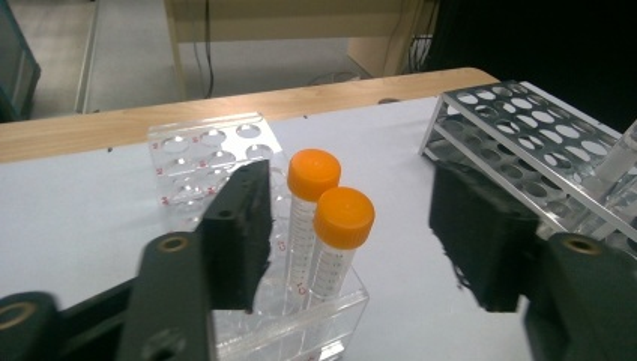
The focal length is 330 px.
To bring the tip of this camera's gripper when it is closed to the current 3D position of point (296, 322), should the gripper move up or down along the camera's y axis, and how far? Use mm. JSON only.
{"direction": "down", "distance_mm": 55}

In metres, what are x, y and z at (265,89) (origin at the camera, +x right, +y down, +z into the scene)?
(-0.292, -0.500, 1.790)

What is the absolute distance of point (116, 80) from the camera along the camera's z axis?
68.06 inches

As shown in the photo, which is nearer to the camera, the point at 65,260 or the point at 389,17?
the point at 65,260

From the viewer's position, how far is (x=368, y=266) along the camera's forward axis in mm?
239

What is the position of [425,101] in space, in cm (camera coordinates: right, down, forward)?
(14.5, -10.7, 44.0)

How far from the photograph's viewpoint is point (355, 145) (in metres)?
0.347

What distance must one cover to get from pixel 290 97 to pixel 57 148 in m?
0.268

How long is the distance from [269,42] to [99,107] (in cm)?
120.6

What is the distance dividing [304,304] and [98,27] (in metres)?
2.785

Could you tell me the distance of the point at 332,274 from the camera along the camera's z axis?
0.130 m

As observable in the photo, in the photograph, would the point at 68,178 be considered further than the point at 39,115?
No

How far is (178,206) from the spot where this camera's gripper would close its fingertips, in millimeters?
105

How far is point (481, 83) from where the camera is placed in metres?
0.552

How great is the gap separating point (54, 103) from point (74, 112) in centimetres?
13.1

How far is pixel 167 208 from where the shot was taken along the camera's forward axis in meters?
0.170

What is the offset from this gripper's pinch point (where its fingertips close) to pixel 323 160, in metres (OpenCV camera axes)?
(-0.008, -0.010, 0.019)

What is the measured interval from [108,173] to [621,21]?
46.79 inches

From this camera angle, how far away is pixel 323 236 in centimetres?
11.4

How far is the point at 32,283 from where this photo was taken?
0.202 meters

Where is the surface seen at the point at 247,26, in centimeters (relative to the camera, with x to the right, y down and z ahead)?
(-30.2, -65.4, 137.8)

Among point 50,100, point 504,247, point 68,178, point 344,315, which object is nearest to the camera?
point 504,247

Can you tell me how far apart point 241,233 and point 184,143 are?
0.156m

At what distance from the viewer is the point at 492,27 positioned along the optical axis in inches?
47.77

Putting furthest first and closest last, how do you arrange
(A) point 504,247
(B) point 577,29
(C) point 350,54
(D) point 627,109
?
(C) point 350,54
(B) point 577,29
(D) point 627,109
(A) point 504,247

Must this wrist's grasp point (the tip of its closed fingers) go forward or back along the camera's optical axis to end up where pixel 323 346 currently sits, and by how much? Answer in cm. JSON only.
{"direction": "forward", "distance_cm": 5.5}

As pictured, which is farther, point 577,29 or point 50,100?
point 50,100
